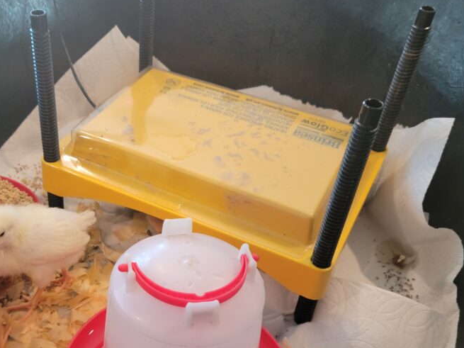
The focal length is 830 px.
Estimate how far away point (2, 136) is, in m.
0.917
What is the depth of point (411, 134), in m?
0.810
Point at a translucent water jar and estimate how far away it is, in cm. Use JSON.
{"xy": [181, 343], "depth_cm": 58.4}
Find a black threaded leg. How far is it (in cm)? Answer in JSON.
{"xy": [342, 195], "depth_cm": 63.4}
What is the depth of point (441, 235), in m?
0.766
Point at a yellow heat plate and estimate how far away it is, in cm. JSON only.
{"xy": [214, 168], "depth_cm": 74.5}
